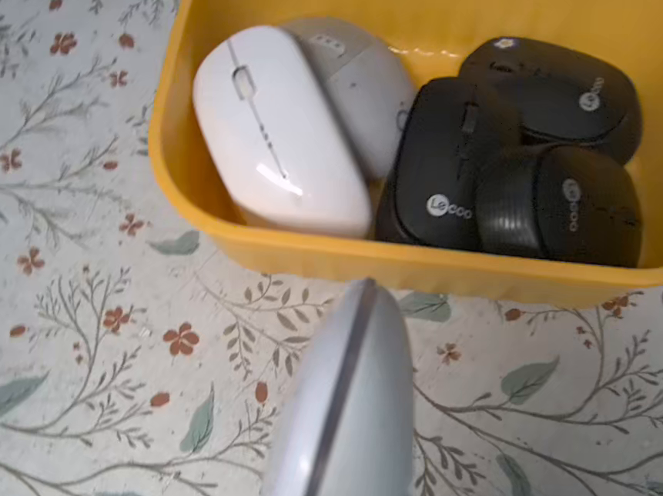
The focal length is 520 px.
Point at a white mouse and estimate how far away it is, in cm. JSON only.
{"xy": [266, 119], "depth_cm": 23.2}
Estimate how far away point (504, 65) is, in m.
0.274
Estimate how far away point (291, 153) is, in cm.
23.1
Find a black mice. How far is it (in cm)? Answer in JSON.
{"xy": [461, 119], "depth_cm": 24.6}
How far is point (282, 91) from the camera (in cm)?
23.3
